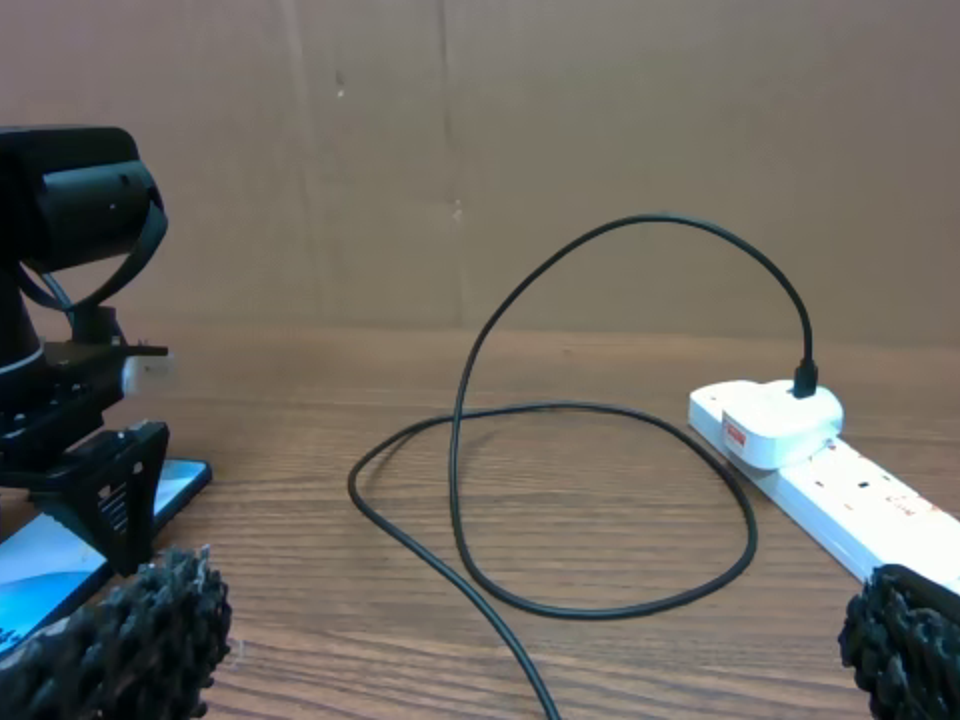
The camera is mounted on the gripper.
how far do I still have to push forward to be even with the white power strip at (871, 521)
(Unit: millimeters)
204
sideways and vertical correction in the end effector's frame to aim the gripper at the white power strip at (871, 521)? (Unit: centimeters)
16.7 to the right, then 14.9 down
